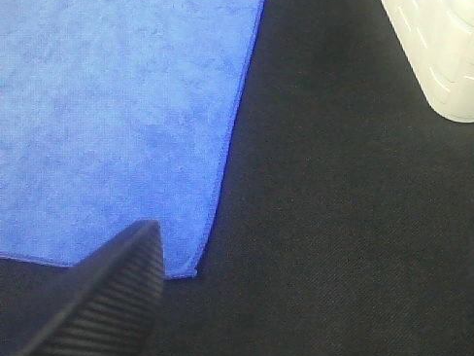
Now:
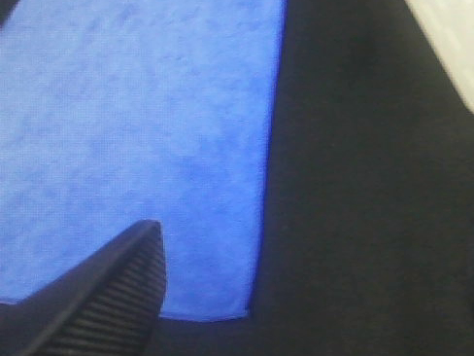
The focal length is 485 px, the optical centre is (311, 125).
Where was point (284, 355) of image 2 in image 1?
[229, 318]
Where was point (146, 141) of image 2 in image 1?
[111, 106]
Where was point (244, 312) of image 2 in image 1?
[193, 273]
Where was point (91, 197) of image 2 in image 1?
[49, 154]
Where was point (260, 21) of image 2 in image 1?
[239, 7]
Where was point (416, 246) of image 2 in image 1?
[369, 226]
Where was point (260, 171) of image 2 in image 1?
[225, 145]
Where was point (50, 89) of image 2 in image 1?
[18, 47]
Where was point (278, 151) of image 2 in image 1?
[244, 128]
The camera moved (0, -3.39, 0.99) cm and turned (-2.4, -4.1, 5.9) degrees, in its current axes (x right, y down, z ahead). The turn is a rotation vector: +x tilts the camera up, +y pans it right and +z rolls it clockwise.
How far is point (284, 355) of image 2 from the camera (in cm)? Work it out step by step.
Same point in image 1: (229, 318)
Lens distortion: small
Corrected for the turn = (229, 318) rotated by (2.4, 4.1, -5.9) degrees = (284, 299)
Parallax in y = 299 - 355 = -56 px
Pixels from centre = 299 - 125 = 174 px
Depth = (focal length × move down - pixels from centre × move ahead) / parallax = (485 × (-3.39) - 174 × 0.99) / (-56) = (-1644.15 - 172.26) / (-56) = -1816.41 / (-56) = 32.4 cm
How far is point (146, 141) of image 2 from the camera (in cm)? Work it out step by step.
Same point in image 1: (111, 106)
Lens distortion: small
Corrected for the turn = (111, 106) rotated by (2.4, 4.1, -5.9) degrees = (148, 105)
Parallax in y = 105 - 141 = -36 px
Pixels from centre = 105 - 125 = -20 px
Depth = (focal length × move down - pixels from centre × move ahead) / parallax = (485 × (-3.39) - (-20) × 0.99) / (-36) = (-1644.15 - (-19.8)) / (-36) = -1624.35 / (-36) = 45.1 cm
